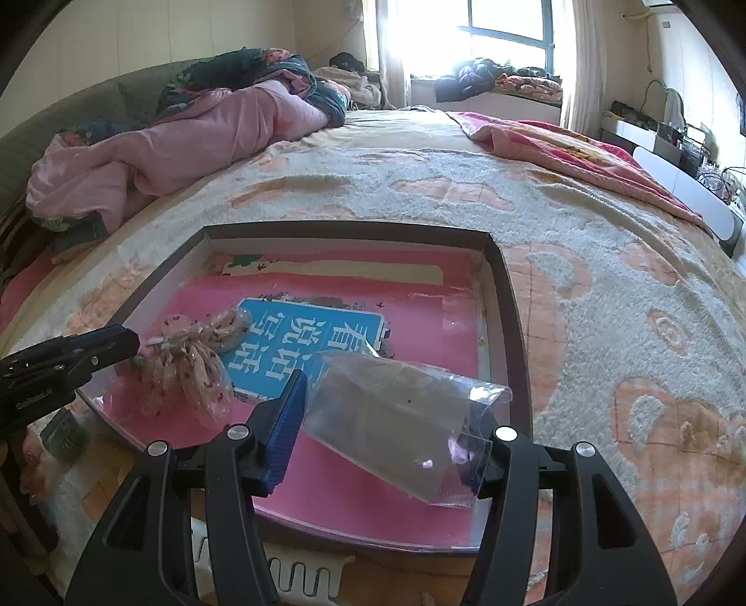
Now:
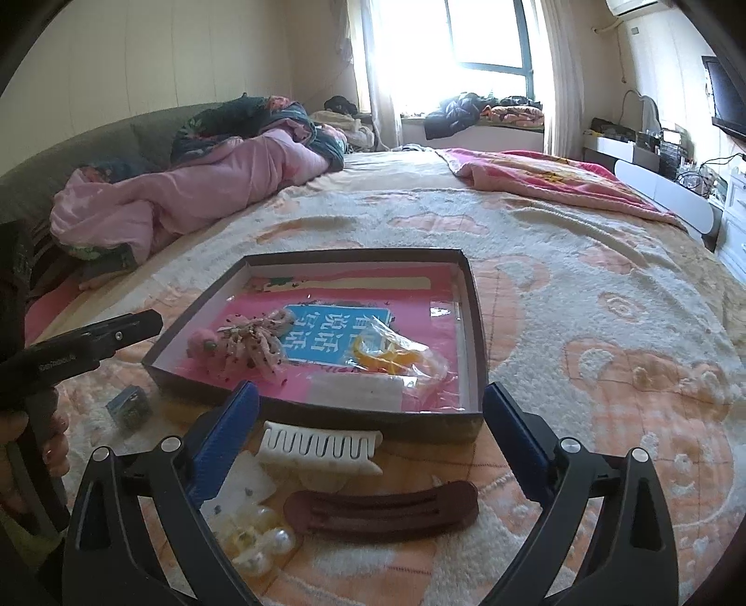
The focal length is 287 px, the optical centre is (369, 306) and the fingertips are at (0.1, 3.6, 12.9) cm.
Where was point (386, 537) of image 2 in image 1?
out of view
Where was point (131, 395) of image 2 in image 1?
[62, 422]
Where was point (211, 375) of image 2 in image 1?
[140, 405]
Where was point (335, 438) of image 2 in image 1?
[281, 564]
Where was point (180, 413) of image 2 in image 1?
[110, 455]
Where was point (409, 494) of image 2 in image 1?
out of view
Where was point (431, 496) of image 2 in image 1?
out of view
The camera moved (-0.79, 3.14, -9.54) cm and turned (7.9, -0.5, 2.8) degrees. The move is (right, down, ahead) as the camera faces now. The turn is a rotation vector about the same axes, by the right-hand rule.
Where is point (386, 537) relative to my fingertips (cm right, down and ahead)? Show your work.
Same point in image 1: out of view, so can't triangulate
Depth by eye ≈ 11.8 cm
Right of the camera ≈ 0.9 cm
Down from the camera ≈ 12.5 cm
Offset = (right, down, depth) − fingertips = (0.9, 12.5, 11.8) − (0.1, 3.6, 12.9) = (0.8, 8.9, -1.1) cm
If I closed now, would that point be between the fingertips? no
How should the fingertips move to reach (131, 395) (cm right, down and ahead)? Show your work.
Same point in image 1: (62, 422)
Lens distortion: too large to triangulate
Depth by eye ≈ 18.6 cm
Right of the camera ≈ -22.0 cm
Down from the camera ≈ 8.2 cm
Offset = (right, down, depth) − fingertips = (-22.0, 8.2, 18.6) − (0.1, 3.6, 12.9) = (-22.1, 4.6, 5.7) cm
If I closed now, would that point be between the fingertips? no
